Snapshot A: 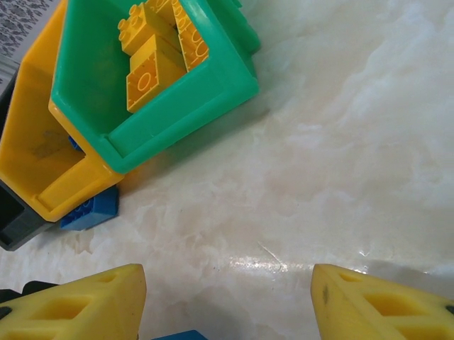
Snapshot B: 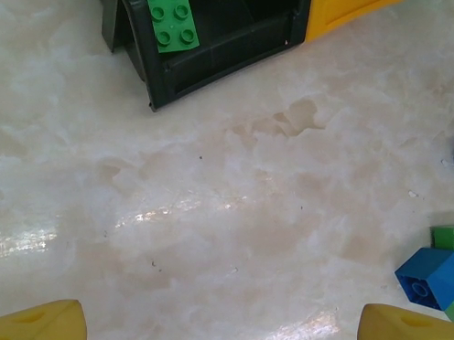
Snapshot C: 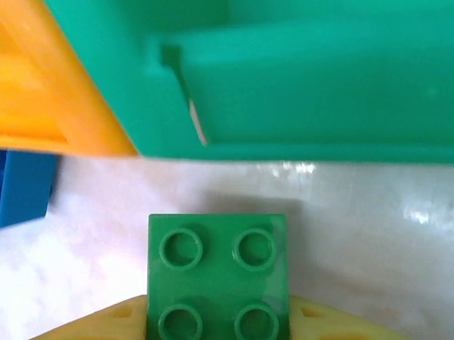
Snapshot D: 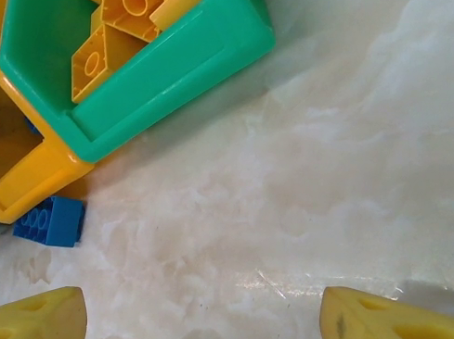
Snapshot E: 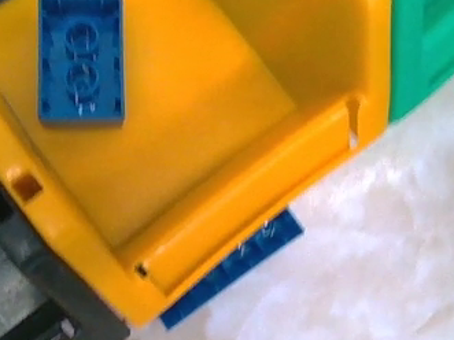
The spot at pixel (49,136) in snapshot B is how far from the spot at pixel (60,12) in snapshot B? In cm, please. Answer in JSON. {"result_cm": 8.2}
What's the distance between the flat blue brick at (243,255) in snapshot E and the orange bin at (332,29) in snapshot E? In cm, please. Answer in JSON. {"result_cm": 8.7}
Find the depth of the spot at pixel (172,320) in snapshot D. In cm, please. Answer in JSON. {"result_cm": 17.0}
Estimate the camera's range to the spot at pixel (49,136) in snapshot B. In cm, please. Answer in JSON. {"result_cm": 22.2}
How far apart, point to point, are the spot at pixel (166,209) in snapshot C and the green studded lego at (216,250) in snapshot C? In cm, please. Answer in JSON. {"result_cm": 3.9}
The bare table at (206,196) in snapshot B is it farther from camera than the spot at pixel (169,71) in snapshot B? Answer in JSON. {"result": true}
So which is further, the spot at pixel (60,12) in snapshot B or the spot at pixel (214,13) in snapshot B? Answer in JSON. {"result": "spot at pixel (214,13) in snapshot B"}
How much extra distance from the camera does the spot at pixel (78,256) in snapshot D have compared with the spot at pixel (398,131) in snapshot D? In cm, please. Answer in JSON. {"result_cm": 11.6}
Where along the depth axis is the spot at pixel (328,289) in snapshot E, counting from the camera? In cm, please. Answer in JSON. {"result_cm": 23.5}
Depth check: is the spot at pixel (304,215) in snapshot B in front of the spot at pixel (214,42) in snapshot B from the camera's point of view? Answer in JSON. {"result": false}
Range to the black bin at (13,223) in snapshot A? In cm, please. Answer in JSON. {"result_cm": 30.0}
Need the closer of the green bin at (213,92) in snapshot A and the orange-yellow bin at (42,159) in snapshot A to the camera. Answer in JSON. {"result": "green bin"}
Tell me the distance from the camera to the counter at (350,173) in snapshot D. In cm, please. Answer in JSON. {"result_cm": 13.0}
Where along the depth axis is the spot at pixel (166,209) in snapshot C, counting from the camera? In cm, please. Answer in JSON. {"result_cm": 11.1}
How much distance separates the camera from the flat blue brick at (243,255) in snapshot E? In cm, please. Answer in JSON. {"result_cm": 20.9}
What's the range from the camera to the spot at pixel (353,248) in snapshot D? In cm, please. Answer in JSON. {"result_cm": 12.4}
